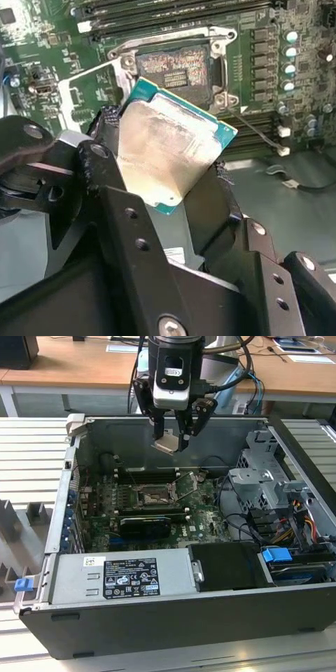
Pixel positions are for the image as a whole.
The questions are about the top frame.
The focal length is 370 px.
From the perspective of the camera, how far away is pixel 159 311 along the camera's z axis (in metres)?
0.064

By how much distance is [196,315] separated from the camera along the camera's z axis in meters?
0.077

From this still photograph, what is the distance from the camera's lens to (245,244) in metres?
0.111

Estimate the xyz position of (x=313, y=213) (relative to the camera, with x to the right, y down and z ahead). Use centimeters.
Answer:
(11.3, 3.5, 29.4)

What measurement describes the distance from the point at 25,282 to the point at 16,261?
0.031 metres

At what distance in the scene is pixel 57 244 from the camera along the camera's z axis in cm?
10.3

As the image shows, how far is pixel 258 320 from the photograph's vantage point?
0.257 feet

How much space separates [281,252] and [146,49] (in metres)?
0.184

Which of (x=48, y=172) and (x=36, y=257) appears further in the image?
(x=36, y=257)

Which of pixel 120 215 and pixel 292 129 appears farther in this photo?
pixel 292 129

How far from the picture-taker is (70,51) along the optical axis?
28.9cm

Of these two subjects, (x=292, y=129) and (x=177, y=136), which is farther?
(x=292, y=129)

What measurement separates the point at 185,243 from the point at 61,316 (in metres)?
0.224

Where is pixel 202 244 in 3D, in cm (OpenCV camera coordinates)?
(1.2, 2.7, 13.1)

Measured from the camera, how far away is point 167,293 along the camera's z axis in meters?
0.069

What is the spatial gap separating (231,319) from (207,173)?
0.252 ft

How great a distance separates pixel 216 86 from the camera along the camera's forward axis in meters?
0.311
